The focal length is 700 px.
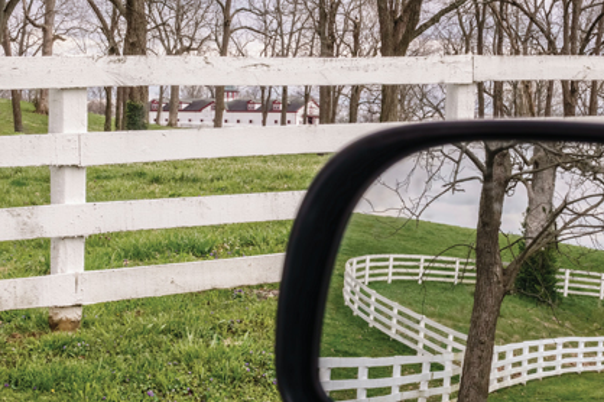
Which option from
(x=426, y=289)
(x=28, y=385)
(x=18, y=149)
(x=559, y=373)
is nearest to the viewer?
(x=559, y=373)

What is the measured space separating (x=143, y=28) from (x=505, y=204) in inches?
794

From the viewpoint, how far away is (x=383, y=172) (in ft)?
4.09

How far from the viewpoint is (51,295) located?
4.85 metres

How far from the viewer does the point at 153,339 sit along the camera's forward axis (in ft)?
14.8

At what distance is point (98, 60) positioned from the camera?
16.1 feet

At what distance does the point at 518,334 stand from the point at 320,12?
36631 mm

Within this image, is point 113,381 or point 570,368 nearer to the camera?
point 570,368

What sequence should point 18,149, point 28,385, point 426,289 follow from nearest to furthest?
point 426,289 < point 28,385 < point 18,149

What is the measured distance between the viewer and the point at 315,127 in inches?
204

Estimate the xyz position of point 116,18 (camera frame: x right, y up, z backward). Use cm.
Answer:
(-975, 964, -3798)

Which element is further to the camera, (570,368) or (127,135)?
(127,135)

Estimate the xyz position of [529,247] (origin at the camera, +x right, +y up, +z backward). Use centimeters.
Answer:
(38, -8, -115)

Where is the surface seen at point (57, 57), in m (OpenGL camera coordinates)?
(-1.60, 0.94, -4.75)

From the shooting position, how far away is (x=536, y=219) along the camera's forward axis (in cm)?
112

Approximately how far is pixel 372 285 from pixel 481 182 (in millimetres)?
328

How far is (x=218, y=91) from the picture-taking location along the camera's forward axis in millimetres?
40681

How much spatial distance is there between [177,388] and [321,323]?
2853mm

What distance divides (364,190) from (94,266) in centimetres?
500

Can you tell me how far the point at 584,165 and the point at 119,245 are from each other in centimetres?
574

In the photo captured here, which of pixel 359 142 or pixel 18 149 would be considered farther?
pixel 18 149

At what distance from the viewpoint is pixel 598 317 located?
1105 millimetres

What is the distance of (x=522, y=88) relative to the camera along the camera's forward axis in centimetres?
787
